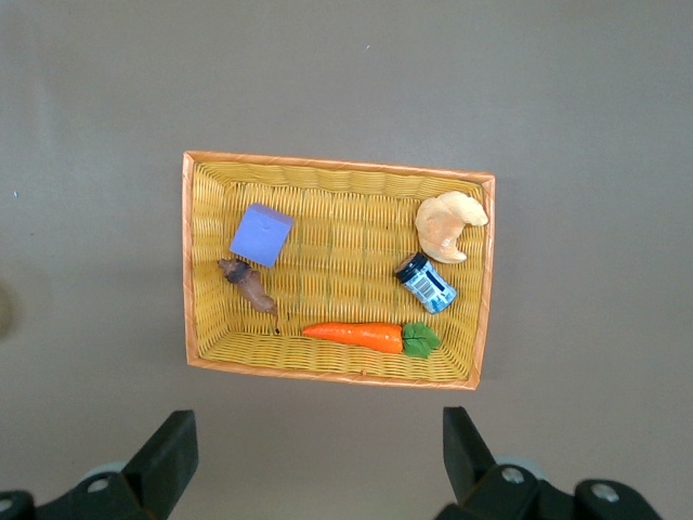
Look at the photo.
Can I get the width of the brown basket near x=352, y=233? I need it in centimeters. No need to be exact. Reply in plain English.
The real-world width of the brown basket near x=352, y=233 is close to 39 centimeters.
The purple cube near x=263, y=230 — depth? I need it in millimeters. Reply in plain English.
The purple cube near x=263, y=230 sits 529 millimeters from the camera.
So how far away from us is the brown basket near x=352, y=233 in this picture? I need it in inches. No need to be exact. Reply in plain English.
The camera is separated from the brown basket near x=352, y=233 by 23 inches.
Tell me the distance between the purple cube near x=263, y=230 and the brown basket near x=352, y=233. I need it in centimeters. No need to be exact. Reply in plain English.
The purple cube near x=263, y=230 and the brown basket near x=352, y=233 sit about 13 centimeters from each other.
